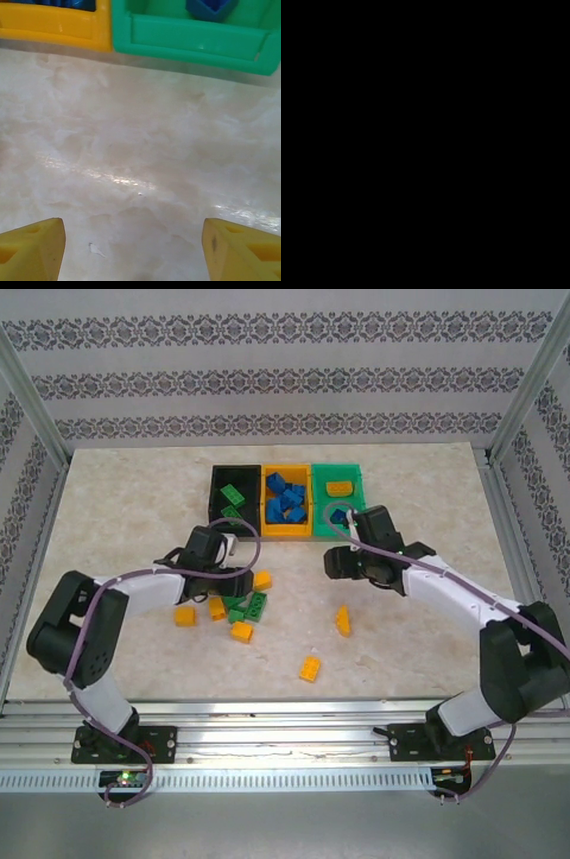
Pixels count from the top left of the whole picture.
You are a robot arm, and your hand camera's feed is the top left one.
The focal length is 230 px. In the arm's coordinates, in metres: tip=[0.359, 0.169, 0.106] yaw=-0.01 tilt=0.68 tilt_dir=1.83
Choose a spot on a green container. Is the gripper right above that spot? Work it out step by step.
Green container: at (202, 41)
Going straight down, the gripper lands at: (157, 209)
Gap right in the image ≈ 0.039 m
Gap up in the image ≈ 0.117 m
Image right, in the arm's axes = (cos(yaw), sin(yaw)) = (cos(-0.01), sin(-0.01)) = (1.000, -0.010)
Image up, in the arm's axes = (-sin(yaw), cos(yaw)) = (0.010, 1.000)
Move = gap right × image right + gap up × image up = 0.039 × (1.000, -0.010) + 0.117 × (0.010, 1.000) = (0.040, 0.117) m
New position = tip + move = (0.359, 0.169) + (0.040, 0.117) = (0.399, 0.286) m
Length of the move = √(0.040² + 0.117²) = 0.124 m
Lined up (within 0.02 m)? 0.124 ≥ 0.02, so no
